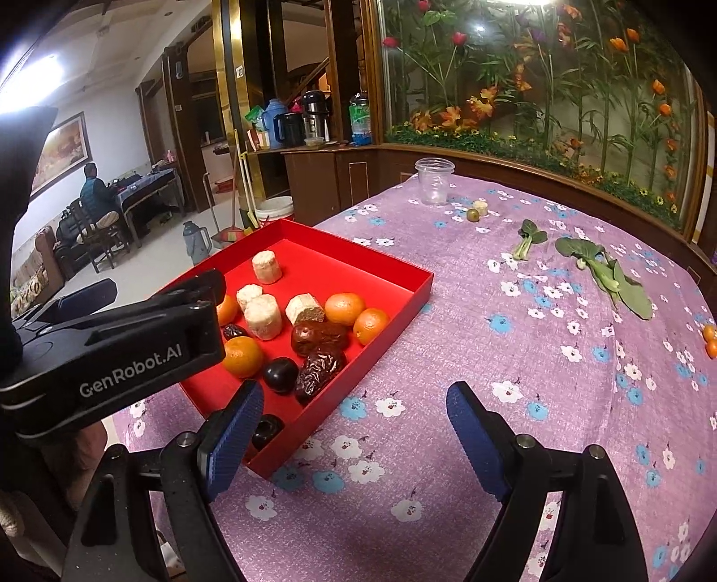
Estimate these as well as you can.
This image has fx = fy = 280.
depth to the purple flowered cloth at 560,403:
174 mm
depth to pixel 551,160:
907 mm
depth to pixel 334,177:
1443 mm
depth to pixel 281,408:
196 mm
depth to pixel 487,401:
190 mm
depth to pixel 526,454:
62 mm
